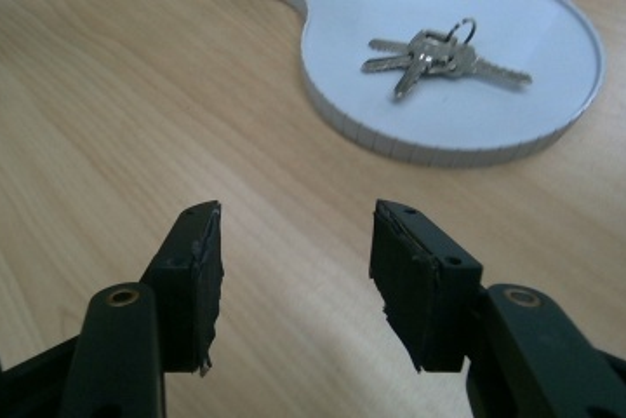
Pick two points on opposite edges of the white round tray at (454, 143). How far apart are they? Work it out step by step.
Actual span ≈ 15.7 cm
Opposite edges: (306, 83), (600, 83)
Span in the image = 600 − 306 = 294 px
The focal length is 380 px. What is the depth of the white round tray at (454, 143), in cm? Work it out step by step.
Depth = focal length × actual span / span in the image = 380 × 15.7 / 294 = 20.3 cm
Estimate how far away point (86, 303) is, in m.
0.183
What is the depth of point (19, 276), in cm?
19.5
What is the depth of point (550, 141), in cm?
19.5
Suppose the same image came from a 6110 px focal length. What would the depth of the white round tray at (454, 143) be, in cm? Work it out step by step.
Depth = focal length × actual span / span in the image = 6110 × 15.7 / 294 = 326.3 cm
